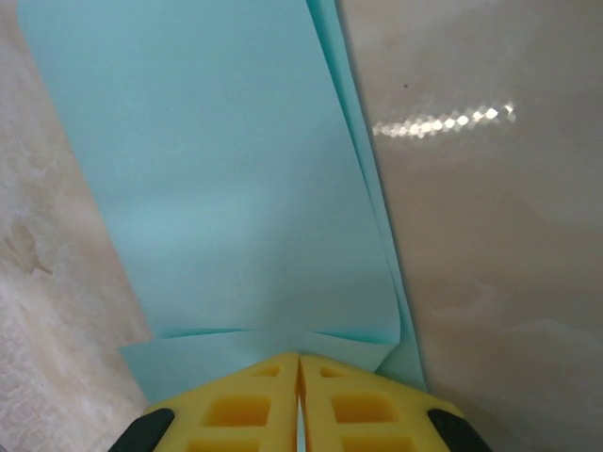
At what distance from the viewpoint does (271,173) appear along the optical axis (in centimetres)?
7.7

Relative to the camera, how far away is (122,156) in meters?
0.10

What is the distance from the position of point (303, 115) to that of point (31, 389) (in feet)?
1.01

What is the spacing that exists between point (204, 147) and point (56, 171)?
7.8 cm

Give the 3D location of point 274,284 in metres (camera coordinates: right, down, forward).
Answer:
(-0.007, 0.013, 0.089)

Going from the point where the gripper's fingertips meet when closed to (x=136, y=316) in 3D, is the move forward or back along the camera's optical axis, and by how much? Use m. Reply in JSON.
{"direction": "forward", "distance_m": 0.040}

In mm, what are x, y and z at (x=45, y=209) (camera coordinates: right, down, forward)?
(-102, -8, 146)

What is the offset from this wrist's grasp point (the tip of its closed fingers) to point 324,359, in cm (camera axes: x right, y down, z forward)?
(0.5, -0.6, -0.9)

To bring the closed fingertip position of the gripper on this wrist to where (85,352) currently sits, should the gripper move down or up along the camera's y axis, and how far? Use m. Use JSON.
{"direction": "down", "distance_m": 0.024}

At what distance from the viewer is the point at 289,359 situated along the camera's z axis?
0.08 metres

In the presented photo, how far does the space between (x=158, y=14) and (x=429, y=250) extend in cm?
7.3

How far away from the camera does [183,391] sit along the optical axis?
5.02 inches

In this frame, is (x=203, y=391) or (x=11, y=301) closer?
(x=203, y=391)

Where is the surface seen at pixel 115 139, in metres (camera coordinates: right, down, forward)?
(-0.052, -0.025, 0.103)

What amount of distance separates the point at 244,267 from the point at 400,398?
4.7 cm

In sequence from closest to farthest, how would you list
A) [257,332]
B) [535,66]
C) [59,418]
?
[535,66] → [257,332] → [59,418]

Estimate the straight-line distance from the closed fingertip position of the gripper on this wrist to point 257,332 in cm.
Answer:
1.6

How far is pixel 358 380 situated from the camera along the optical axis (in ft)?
0.24

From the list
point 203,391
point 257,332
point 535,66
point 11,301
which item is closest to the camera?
point 535,66

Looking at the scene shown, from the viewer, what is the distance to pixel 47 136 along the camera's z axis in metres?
0.12

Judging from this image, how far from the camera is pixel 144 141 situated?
0.10 m

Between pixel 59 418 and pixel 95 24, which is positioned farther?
pixel 59 418

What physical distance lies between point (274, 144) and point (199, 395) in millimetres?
50

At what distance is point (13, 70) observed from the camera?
122 millimetres

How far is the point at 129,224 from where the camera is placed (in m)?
0.11

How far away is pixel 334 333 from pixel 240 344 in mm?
34

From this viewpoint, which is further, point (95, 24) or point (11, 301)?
point (11, 301)
